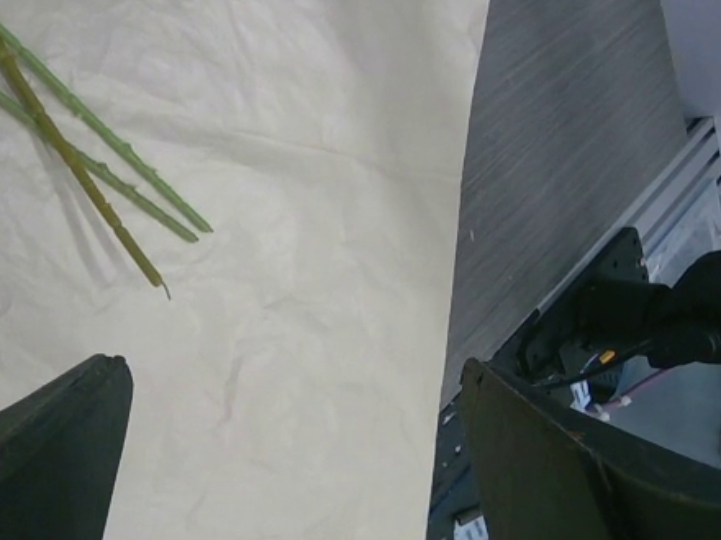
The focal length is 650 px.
### How far must I push the gripper forward so the fingertips line up with the paper seen at <279, 43>?
Around 25.7 cm

### Say whether the paper seen at <279, 43> is left of the gripper. (yes/no)
Yes

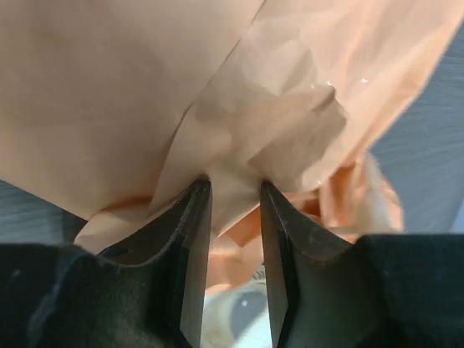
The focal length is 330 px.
### How far must I push the gripper forward so the fingertips line up with the paper seen at <139, 69>?
Around 1.8 cm

### Say whether the paper seen at <139, 69> is left of the gripper. (yes/no)
Yes

